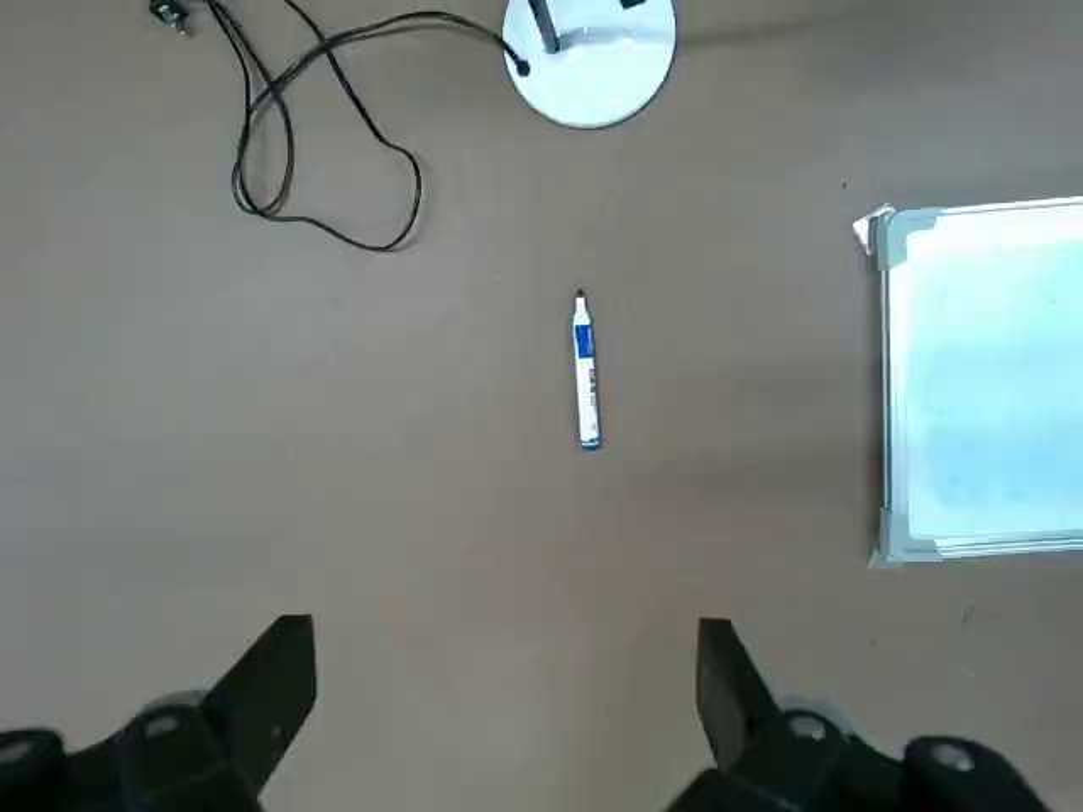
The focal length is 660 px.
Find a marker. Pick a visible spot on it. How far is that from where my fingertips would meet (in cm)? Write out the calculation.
Where the fingertips would meet: pixel (509, 628), depth ≈ 15.6 cm
Marker: pixel (588, 374), depth ≈ 56.0 cm
Forward = object depth − fingertip depth = 56.0 − 15.6 = 40.4 cm
Right of the fingertips ≈ 4.5 cm
Down from the fingertips ≈ -8.5 cm
Total distance = √(forward² + right² + down²) = √(40.4² + 4.5² + (-8.5)²) = 41.5 cm
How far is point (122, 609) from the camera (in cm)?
61.8
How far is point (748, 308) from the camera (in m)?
0.556
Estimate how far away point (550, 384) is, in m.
0.572
